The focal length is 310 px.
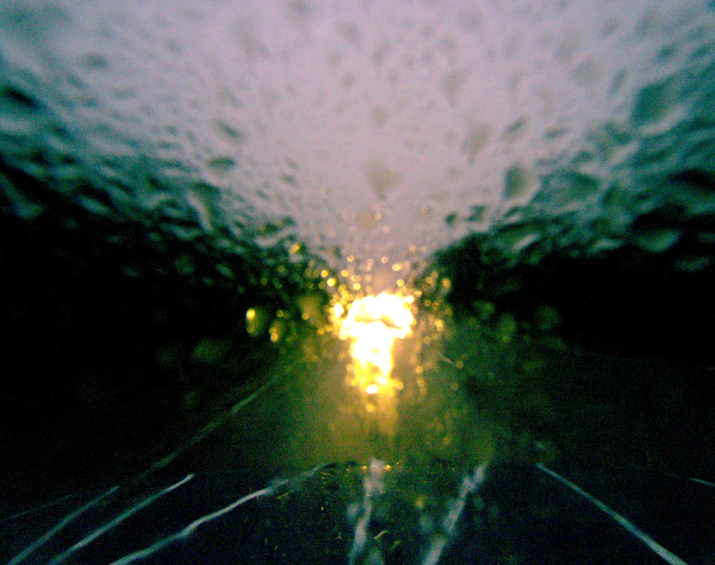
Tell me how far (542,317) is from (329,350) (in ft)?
42.8

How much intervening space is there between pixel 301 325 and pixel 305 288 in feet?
16.0

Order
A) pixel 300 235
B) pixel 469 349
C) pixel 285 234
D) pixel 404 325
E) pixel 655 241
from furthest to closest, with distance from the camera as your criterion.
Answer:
pixel 300 235, pixel 285 234, pixel 404 325, pixel 655 241, pixel 469 349

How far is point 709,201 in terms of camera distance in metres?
11.4

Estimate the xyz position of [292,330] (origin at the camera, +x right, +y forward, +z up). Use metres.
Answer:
(-5.61, 27.54, -4.22)

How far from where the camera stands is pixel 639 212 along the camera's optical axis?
1584 cm

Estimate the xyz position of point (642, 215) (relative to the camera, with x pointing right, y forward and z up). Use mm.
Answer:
(13221, 14011, 3078)

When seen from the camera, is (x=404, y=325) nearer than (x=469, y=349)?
No

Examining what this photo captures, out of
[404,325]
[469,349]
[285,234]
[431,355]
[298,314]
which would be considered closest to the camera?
[431,355]

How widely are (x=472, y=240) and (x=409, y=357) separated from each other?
3371 cm

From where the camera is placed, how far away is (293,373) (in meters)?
7.72

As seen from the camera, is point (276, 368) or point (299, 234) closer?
point (276, 368)

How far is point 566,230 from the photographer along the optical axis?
23051mm

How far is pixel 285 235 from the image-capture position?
188 ft

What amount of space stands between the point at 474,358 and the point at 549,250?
21.1m

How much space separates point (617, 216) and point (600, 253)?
2719 millimetres

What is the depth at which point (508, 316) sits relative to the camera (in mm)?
21680

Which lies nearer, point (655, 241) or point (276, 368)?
point (276, 368)

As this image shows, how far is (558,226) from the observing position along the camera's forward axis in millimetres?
24044

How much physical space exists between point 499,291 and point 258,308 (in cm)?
2092

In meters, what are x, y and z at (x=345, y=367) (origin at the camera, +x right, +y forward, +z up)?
(-0.30, 7.89, -2.18)

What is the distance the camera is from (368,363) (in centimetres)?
850

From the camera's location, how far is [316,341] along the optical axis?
545 inches
